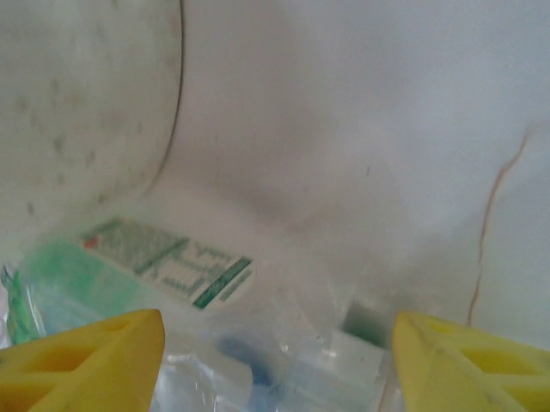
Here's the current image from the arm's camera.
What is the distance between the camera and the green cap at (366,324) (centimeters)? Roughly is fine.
That's 12 cm.
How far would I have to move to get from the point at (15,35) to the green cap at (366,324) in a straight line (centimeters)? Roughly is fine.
They're about 13 cm apart.
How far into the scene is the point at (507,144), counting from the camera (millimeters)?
Approximately 78 mm.
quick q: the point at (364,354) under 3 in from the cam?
Nope
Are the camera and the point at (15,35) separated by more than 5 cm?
Yep
